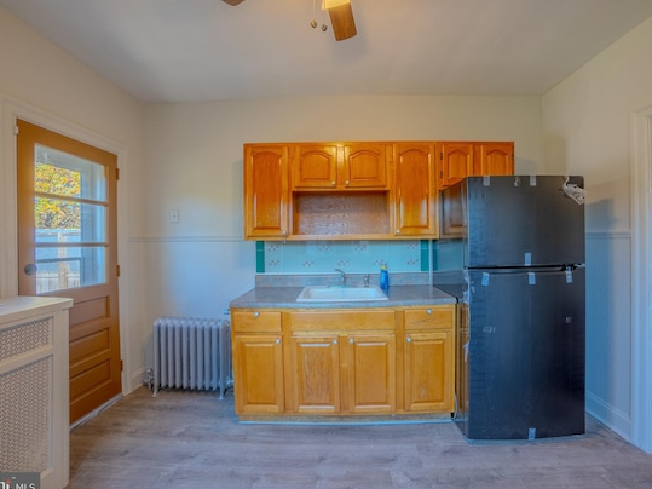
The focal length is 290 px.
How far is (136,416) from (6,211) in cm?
160

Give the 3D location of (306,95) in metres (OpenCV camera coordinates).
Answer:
(-0.16, -1.34, 2.61)

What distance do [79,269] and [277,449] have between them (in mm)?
1895

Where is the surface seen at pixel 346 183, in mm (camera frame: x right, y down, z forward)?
(175, -489, 2321)

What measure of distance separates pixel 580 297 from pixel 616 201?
71cm

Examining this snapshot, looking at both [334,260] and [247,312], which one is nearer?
[247,312]

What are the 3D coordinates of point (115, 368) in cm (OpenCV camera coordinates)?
(-170, 101, 251)

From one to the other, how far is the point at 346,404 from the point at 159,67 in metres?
2.79

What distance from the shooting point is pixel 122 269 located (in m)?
2.57

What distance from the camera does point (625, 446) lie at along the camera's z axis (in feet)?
5.61

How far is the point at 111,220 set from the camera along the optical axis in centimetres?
249

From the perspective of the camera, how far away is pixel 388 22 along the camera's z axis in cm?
170

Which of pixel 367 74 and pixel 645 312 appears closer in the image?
pixel 645 312

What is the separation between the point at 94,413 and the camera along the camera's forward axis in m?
2.31

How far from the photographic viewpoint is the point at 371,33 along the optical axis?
1796 mm

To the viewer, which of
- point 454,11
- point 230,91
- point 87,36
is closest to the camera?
point 454,11

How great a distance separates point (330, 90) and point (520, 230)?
1.88 metres

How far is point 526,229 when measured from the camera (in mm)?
1741

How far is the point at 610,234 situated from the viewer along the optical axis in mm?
1859

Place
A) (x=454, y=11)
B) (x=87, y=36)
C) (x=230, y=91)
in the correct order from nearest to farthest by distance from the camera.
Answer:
(x=454, y=11) < (x=87, y=36) < (x=230, y=91)

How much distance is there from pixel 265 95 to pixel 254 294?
1750 mm

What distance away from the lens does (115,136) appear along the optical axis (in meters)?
2.51

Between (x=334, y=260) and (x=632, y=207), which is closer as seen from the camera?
(x=632, y=207)
